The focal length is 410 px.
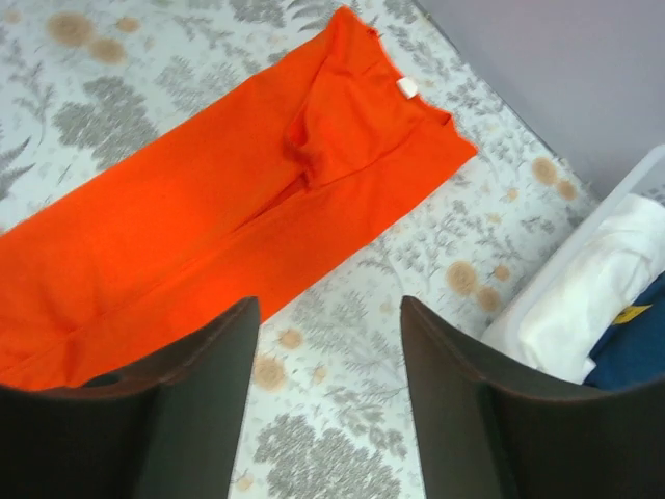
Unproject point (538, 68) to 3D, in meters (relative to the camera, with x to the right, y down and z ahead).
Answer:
(0.258, -0.233, 0.506)

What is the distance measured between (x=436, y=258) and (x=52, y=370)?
390 mm

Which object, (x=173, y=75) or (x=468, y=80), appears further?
(x=468, y=80)

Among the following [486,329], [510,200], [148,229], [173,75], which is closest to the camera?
[148,229]

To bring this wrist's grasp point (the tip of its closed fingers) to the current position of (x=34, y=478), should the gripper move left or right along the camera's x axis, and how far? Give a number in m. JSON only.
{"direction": "left", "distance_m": 0.031}

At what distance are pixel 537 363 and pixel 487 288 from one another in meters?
0.108

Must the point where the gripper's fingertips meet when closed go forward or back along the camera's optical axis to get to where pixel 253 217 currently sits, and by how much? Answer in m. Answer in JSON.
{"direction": "forward", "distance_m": 0.263}

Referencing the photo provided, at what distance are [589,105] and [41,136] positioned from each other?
0.607 meters

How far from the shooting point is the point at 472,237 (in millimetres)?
487

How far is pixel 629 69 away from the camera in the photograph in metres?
0.441

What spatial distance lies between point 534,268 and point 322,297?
271 mm

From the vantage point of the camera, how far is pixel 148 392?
0.065m

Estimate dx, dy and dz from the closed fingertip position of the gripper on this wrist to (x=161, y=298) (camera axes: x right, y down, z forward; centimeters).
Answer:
(-15.4, 2.2, 22.0)

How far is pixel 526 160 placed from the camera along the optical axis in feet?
1.752

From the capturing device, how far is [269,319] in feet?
1.331

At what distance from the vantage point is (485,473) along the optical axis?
0.225ft

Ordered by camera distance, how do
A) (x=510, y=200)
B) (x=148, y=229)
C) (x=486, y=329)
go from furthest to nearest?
(x=510, y=200), (x=486, y=329), (x=148, y=229)

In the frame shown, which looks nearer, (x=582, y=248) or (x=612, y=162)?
(x=582, y=248)

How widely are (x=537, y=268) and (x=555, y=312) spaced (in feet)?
0.330

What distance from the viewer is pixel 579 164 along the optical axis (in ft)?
1.810

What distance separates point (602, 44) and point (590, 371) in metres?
0.357

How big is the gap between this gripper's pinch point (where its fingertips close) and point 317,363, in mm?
276

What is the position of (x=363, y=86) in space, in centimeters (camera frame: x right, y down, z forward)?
(3.5, -19.4, 47.3)

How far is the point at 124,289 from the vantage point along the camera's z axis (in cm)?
37.1

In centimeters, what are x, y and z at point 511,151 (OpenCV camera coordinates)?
(23.4, -13.4, 53.1)

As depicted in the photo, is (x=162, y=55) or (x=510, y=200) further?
(x=510, y=200)

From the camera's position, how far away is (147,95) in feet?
1.382
